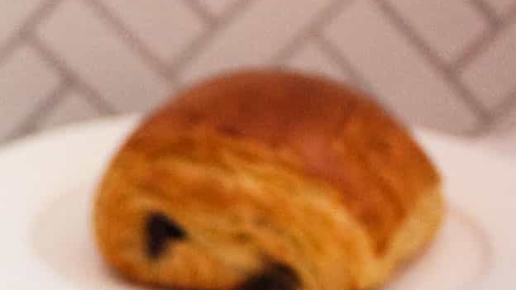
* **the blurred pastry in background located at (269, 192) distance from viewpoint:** 67 cm
